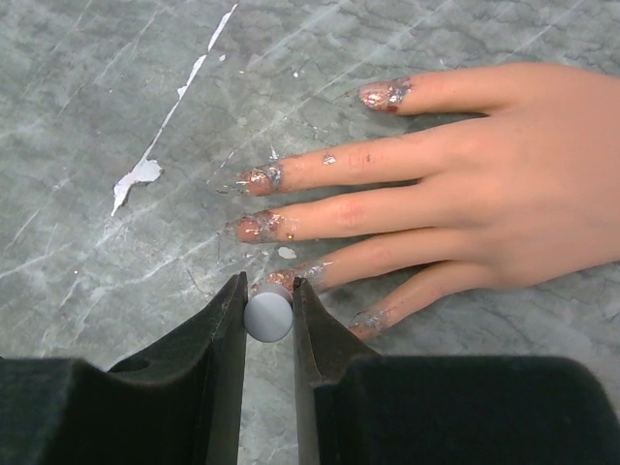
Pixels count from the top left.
Q: Out of the surface at (453, 257) and the surface at (0, 390), which one is the farther away?
A: The surface at (453, 257).
Q: Is the surface at (600, 90) farther from the camera than the surface at (100, 97), or is it the other way around?
A: The surface at (100, 97).
Q: What's the length of the vector from the surface at (0, 390) to the surface at (283, 273) in inches?
A: 5.9 inches.
Q: Which sits further from the lens, the surface at (197, 430) or the surface at (283, 273)?
A: The surface at (283, 273).
Q: Depth reading at the surface at (480, 326) in inches?
A: 7.4 inches.
